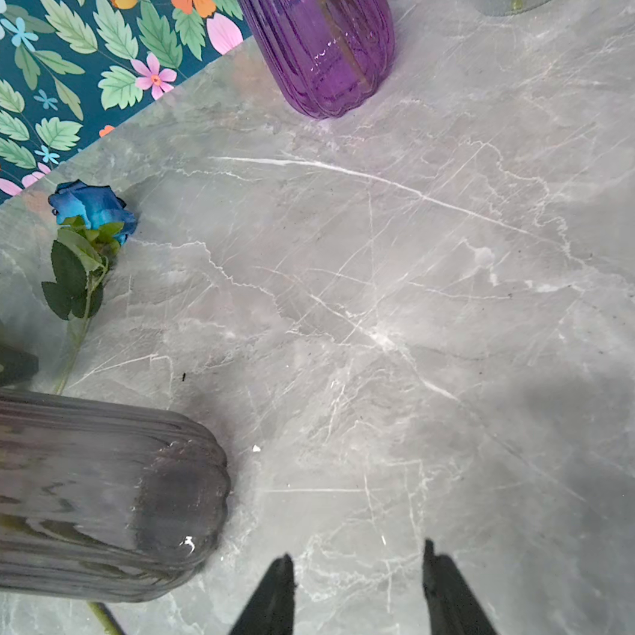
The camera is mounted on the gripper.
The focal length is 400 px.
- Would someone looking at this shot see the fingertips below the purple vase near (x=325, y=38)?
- Yes.
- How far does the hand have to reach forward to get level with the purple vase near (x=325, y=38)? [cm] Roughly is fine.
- The remaining forward travel before the fingers are even with the purple vase near (x=325, y=38) is 31 centimeters.
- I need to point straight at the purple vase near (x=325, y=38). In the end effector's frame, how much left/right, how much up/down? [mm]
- To line the gripper up with the purple vase near (x=325, y=38) in its own frame, it should move 20 millimeters to the left and 143 millimeters up.
